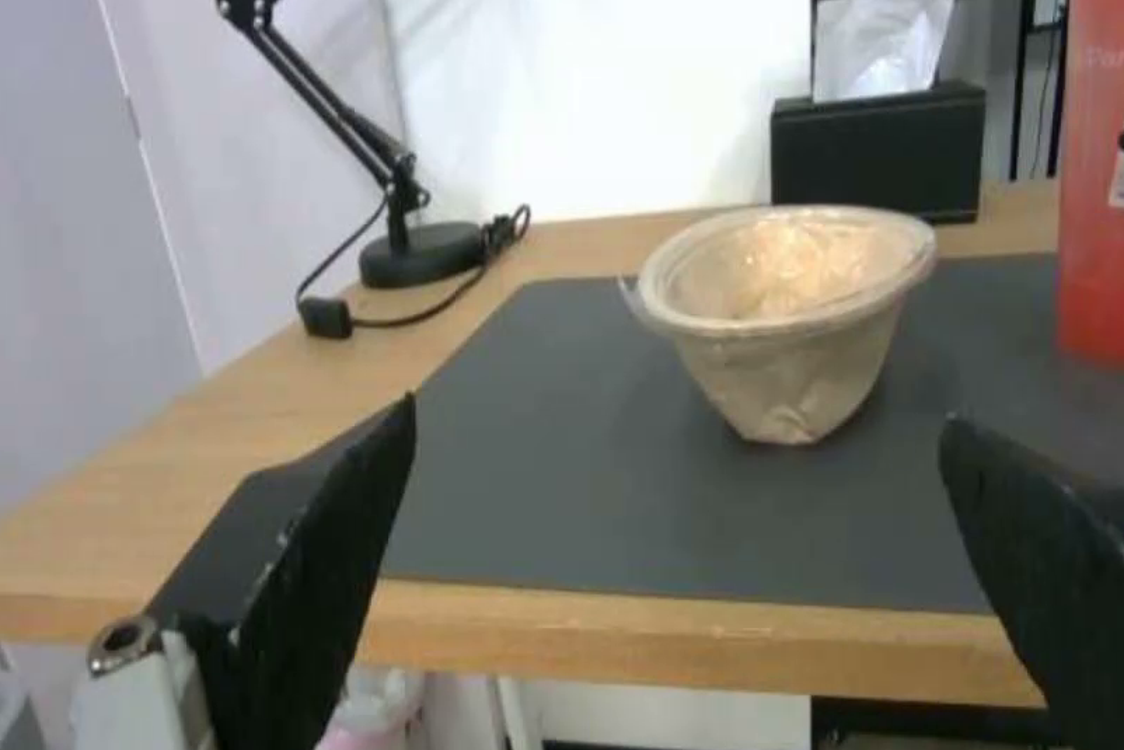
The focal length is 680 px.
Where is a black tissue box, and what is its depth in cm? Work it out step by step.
Location: (906, 152)
Edges: (771, 152), (981, 152)
Span in pixels = 981 - 771 = 210 px
Actual span ~ 19.5 cm
Distance from the camera = focal length * actual span / span in pixels = 680 * 19.5 / 210 = 63.1 cm
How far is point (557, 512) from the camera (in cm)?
35.4
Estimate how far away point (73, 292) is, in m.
0.880
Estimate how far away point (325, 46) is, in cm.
86.1
